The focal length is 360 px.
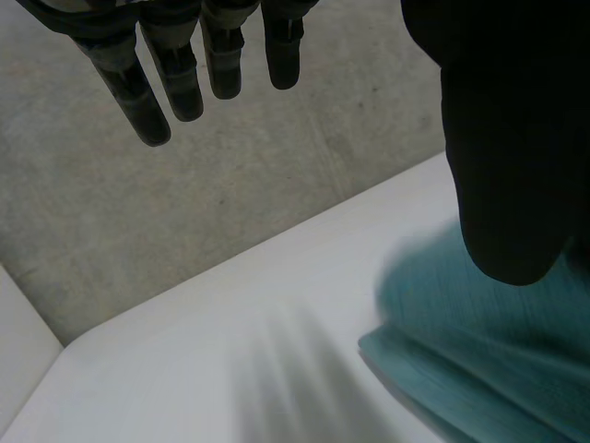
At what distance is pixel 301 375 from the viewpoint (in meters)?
0.308

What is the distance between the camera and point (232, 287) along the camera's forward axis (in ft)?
1.777

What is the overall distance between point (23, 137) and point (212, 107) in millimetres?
294

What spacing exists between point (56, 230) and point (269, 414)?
1.673ft

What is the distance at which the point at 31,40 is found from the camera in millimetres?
532

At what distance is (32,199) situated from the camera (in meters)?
0.578

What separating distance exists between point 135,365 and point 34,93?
43.6 centimetres

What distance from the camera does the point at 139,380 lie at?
1.342ft

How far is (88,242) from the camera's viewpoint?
0.611 metres

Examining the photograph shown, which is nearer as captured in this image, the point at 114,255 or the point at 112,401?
the point at 112,401

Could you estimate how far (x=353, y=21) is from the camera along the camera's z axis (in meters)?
0.638

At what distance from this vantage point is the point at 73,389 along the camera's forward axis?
1.507ft

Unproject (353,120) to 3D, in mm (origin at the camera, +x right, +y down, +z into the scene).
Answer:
(108, -195, 677)

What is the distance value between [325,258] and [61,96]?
18.80 inches

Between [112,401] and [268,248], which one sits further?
[268,248]

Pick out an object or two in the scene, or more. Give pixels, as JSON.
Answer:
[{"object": "towel", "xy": [488, 369]}]

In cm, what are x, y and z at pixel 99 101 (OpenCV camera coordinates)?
(-31.2, -19.6, 57.0)

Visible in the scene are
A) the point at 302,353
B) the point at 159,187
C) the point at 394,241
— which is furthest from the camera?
the point at 159,187
